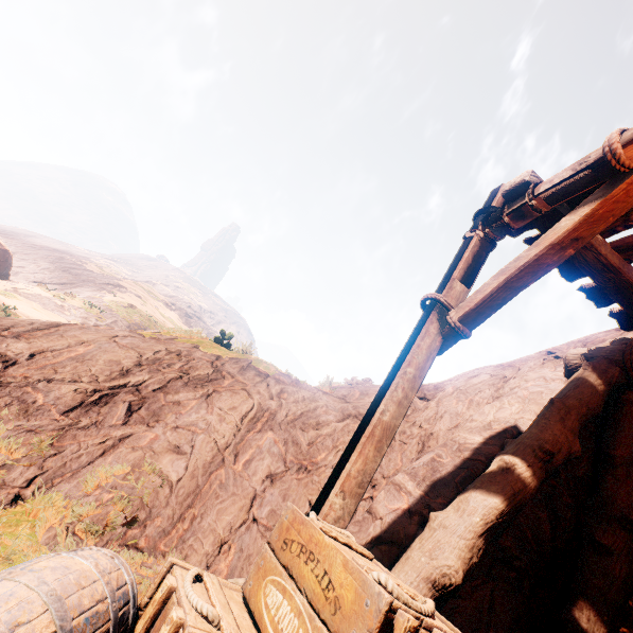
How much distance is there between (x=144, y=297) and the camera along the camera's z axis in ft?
166

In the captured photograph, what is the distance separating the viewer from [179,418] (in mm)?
4114

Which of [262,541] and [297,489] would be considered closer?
[262,541]

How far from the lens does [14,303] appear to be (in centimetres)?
2404

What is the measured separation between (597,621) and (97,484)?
453 centimetres

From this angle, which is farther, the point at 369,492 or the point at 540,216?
the point at 369,492

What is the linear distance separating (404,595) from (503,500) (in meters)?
1.67

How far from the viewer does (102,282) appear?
150 feet

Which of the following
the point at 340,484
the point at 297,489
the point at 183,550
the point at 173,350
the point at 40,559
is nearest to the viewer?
the point at 40,559

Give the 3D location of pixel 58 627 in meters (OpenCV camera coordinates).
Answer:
(-1.07, 1.29, 1.39)

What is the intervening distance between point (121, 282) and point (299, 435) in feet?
175

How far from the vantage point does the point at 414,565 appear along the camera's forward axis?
267cm

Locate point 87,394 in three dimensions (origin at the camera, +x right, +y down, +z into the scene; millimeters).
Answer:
(-2611, 897, 3809)

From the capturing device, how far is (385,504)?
3.45m

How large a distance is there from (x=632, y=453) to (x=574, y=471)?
0.55 meters

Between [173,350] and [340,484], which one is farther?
[173,350]

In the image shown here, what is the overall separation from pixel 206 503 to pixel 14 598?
7.49 ft

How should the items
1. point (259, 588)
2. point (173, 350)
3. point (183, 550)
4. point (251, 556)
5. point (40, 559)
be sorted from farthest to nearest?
point (173, 350)
point (251, 556)
point (183, 550)
point (259, 588)
point (40, 559)

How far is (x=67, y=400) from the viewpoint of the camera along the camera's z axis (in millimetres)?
3648

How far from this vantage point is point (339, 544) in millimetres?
2201

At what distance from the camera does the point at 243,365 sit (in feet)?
18.6

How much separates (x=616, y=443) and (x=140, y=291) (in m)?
58.6

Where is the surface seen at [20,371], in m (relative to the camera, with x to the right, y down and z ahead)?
(-3.28, 0.61, 3.69)
